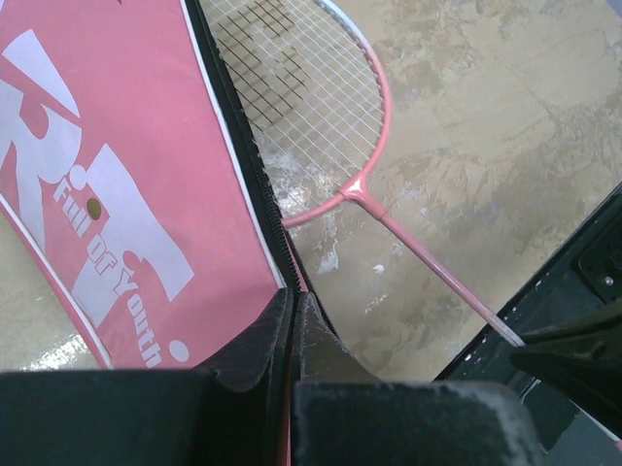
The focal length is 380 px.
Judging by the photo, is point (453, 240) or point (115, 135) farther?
point (453, 240)

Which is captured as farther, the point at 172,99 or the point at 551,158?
the point at 551,158

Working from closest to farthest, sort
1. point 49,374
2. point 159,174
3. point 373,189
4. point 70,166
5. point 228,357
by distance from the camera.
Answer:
point 49,374
point 228,357
point 159,174
point 70,166
point 373,189

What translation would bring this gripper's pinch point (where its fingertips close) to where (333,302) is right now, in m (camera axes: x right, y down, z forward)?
(0.023, 0.033, 0.181)

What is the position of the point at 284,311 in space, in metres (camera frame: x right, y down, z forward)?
(-0.010, 0.023, 0.118)

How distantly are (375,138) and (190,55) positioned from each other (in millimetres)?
229

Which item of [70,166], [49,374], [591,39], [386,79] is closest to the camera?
[49,374]

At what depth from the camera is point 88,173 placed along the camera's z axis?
20.7 cm

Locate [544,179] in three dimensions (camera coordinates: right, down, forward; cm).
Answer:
(25.4, -6.4, 41.9)

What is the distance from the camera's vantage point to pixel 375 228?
0.354 meters

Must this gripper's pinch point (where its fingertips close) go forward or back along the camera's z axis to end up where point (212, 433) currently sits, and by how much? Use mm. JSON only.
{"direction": "back", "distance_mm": 107}

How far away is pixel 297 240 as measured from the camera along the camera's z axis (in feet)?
1.094

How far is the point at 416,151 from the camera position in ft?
1.262

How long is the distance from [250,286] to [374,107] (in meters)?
0.290

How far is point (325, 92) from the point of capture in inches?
14.73

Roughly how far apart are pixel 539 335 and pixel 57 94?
1.004ft

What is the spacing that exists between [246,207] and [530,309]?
33.3 centimetres

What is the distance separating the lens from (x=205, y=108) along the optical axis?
0.569 feet

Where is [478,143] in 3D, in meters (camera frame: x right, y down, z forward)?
(0.174, -0.101, 0.407)

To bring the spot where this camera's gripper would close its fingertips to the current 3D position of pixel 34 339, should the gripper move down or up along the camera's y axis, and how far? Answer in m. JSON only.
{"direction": "down", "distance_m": 0.050}

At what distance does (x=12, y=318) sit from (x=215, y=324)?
0.678ft

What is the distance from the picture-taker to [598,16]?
0.507 m

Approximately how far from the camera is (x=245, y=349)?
0.088 metres

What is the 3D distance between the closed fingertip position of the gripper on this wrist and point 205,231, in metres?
0.051

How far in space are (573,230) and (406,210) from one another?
0.202 m

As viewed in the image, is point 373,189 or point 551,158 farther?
point 551,158

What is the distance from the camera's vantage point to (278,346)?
3.54 inches
